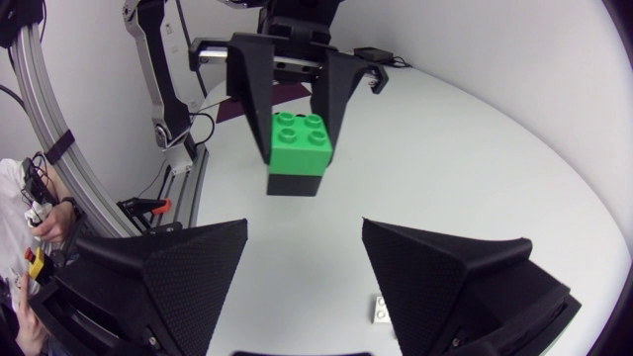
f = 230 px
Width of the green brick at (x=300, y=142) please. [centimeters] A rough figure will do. 3
